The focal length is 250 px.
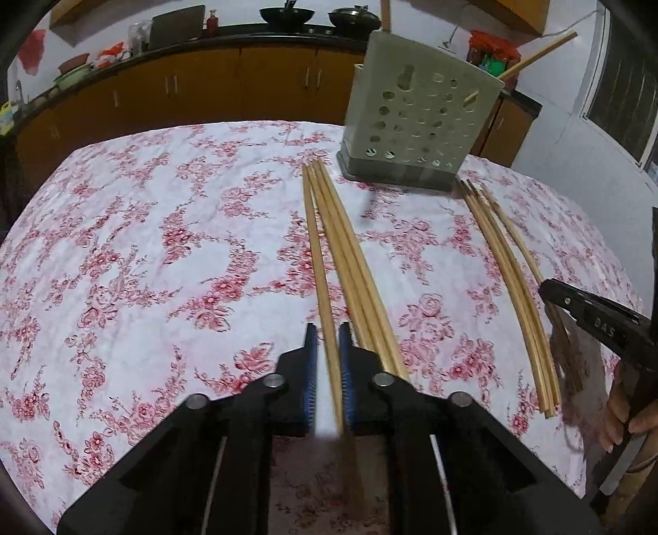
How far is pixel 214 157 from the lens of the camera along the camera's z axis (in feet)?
0.761

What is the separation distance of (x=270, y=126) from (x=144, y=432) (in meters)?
0.343

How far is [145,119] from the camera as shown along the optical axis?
997 mm

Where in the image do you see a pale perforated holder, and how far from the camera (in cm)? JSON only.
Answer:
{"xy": [420, 124], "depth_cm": 19.0}

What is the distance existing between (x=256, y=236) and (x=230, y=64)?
130.1 centimetres

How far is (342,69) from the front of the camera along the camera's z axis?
100.2cm

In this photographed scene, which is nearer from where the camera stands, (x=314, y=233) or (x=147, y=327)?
(x=147, y=327)

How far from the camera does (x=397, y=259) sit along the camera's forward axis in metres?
0.176

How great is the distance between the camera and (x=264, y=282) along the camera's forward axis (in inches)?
5.83

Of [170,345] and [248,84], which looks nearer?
[170,345]

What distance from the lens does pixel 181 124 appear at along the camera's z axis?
1099mm

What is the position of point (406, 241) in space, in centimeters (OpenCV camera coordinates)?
(6.0, -2.0, 18.9)

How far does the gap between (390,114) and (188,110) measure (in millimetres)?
1393

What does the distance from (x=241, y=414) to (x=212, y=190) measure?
0.617 feet

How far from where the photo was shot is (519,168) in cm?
141.0

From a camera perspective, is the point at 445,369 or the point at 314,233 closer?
the point at 445,369

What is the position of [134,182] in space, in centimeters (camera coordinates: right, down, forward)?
(-19.9, -8.7, 19.3)

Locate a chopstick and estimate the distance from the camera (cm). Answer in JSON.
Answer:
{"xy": [317, 255], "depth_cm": 16.6}

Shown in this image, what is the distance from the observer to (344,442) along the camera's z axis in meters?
0.099
